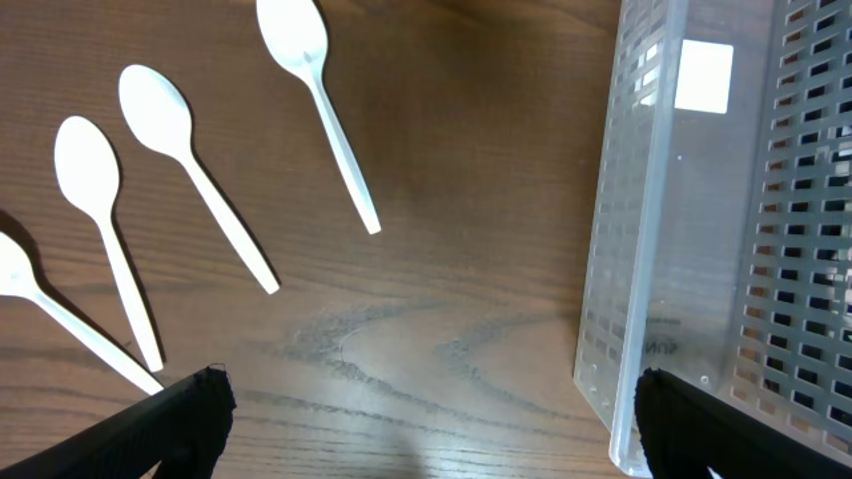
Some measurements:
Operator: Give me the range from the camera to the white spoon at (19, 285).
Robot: Around 10.5 in
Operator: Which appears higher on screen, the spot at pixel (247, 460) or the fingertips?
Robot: The fingertips
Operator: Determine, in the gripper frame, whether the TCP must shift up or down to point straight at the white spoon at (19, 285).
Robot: Down
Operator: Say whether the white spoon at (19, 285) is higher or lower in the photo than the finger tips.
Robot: Higher
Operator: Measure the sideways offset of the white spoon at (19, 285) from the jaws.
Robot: Left: 10.1 in
